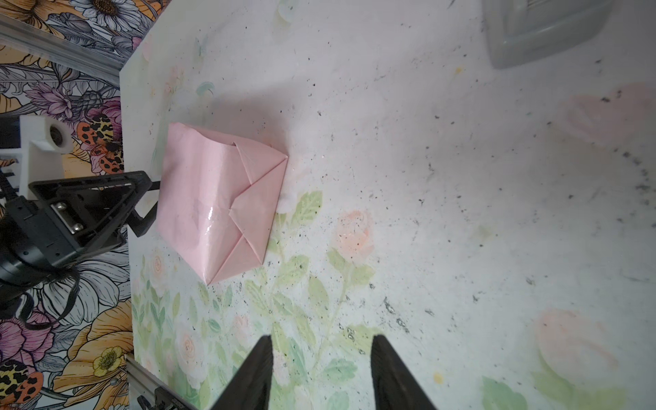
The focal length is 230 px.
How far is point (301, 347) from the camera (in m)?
0.266
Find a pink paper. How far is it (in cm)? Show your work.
Location: (222, 171)
Endpoints: (197, 273), (230, 135)
Apparent span = √((230 - 197)² + (273 - 135)²) = 142 px
True span ≈ 13.5 cm
Distance = focal length × true span / apparent span = 230 × 13.5 / 142 = 21.9 cm
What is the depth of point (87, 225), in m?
0.209
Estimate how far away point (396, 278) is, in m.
0.202
